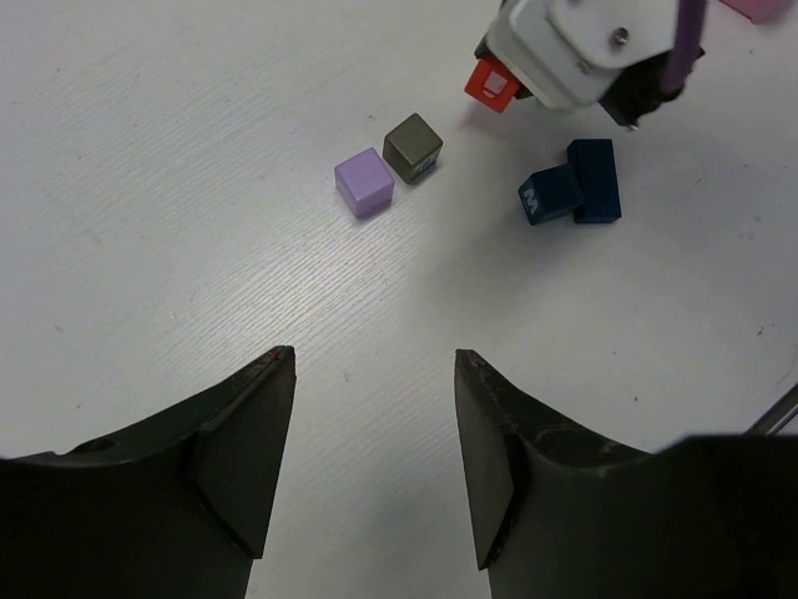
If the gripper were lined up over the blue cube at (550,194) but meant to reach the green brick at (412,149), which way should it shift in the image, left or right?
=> left
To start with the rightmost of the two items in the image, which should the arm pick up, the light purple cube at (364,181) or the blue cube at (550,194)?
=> the blue cube
